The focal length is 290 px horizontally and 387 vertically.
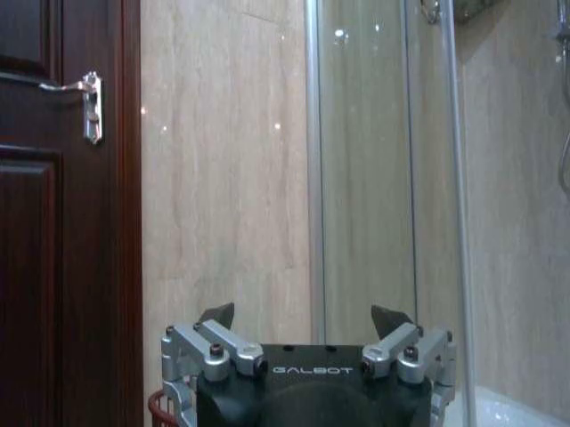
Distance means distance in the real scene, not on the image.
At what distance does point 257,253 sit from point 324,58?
0.52 m

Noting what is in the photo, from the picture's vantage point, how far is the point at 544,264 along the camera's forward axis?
3.508ft

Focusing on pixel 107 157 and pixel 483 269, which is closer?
pixel 107 157

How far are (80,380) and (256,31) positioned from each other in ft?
2.92

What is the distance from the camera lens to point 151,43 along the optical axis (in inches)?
30.74

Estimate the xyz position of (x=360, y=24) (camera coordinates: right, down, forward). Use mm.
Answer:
(205, -401, 803)

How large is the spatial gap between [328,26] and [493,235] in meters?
0.95

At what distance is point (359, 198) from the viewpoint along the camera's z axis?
30.87 inches

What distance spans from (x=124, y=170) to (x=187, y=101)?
0.22m

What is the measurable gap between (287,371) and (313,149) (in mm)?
858

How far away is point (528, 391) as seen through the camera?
1.10 meters

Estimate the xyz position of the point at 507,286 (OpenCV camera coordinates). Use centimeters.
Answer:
(89.7, 20.9, 117.1)

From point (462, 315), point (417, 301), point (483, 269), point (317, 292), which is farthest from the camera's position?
point (483, 269)

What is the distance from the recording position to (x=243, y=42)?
89.1 cm

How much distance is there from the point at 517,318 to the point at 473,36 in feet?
3.11

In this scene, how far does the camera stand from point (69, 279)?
0.77 metres

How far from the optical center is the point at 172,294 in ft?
2.55

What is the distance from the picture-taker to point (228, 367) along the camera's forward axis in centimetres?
13.5

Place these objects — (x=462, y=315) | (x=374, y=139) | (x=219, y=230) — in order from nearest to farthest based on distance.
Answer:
(x=462, y=315) < (x=374, y=139) < (x=219, y=230)

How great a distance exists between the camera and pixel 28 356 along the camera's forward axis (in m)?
0.73

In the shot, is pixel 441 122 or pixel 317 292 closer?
pixel 441 122

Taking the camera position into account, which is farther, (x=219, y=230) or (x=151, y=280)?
(x=219, y=230)

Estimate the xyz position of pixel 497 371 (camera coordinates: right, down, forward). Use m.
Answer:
(0.871, 0.477, 1.190)
